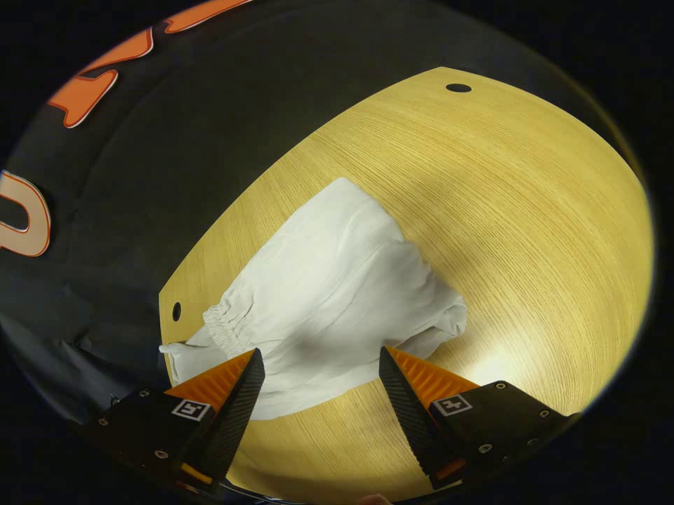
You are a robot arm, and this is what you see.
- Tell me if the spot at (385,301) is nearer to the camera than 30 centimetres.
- yep
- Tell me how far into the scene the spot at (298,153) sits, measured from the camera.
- 39.9 centimetres
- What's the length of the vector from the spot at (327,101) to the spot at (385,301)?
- 42.2 centimetres
